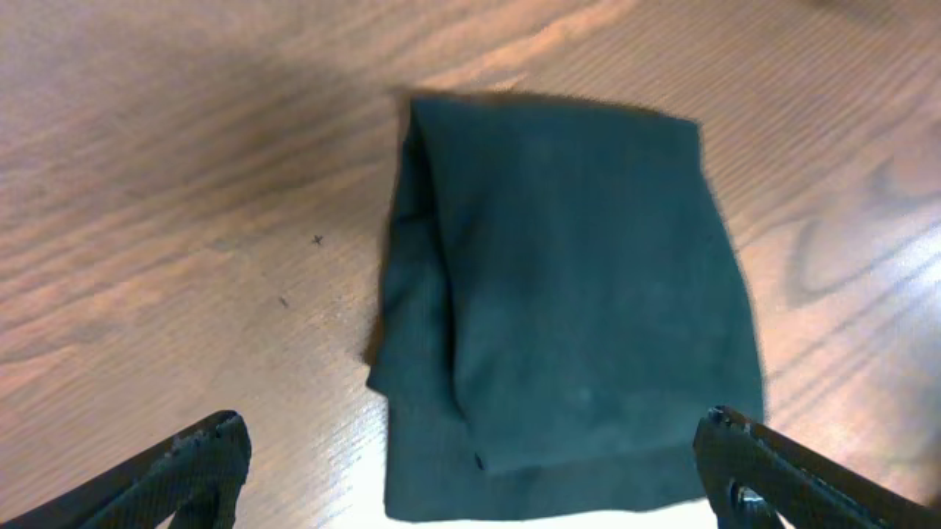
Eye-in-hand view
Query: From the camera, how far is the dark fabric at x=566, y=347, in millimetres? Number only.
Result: 246
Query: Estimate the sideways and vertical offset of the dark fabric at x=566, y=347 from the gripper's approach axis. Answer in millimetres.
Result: 48 right, 74 down
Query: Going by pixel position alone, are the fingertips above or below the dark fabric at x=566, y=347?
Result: below
